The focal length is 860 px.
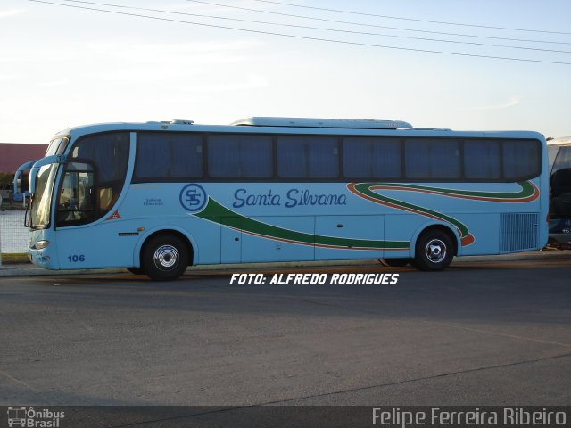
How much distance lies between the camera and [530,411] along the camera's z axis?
266 inches

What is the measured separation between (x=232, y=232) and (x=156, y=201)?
174 centimetres

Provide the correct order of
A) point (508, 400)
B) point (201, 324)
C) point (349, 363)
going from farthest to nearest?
point (201, 324) > point (349, 363) > point (508, 400)

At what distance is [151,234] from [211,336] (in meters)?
7.34

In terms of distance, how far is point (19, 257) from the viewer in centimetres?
2180

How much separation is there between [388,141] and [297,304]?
7365mm

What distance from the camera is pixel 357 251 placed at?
755 inches

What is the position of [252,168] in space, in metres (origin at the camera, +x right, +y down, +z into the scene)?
(-0.69, -0.98, 18.41)

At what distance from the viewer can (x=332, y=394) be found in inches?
291

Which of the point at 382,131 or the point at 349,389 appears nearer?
the point at 349,389

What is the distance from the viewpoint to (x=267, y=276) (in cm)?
1867

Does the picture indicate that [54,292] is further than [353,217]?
No

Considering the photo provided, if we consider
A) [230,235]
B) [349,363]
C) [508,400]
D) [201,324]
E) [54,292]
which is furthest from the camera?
[230,235]

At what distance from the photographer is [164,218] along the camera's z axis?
17438 millimetres

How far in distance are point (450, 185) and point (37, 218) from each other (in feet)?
30.5

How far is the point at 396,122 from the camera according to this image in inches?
791

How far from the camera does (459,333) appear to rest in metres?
10.7

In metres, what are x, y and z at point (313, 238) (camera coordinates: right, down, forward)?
(0.61, 0.53, 18.83)

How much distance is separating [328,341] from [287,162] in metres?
9.13

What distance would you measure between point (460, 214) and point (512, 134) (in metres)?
2.48

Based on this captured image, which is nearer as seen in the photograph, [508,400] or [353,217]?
[508,400]

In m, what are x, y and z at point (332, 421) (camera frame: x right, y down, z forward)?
(0.35, 1.57, 6.53)

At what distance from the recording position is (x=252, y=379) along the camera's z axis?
7988 millimetres
